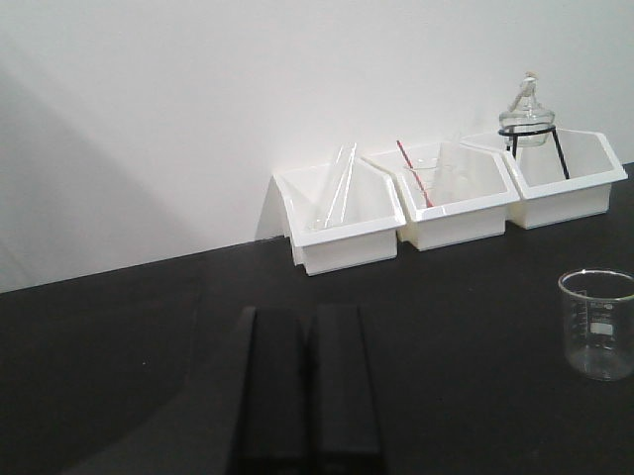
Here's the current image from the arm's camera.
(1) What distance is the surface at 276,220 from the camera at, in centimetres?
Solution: Roughly 85.3 centimeters from the viewpoint.
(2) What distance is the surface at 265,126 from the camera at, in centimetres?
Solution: Roughly 80.9 centimeters from the viewpoint.
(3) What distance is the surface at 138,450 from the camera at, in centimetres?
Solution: Roughly 6.6 centimeters from the viewpoint.
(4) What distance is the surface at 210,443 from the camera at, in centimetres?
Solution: Roughly 6.7 centimeters from the viewpoint.
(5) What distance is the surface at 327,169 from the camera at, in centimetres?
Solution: Roughly 83.8 centimeters from the viewpoint.
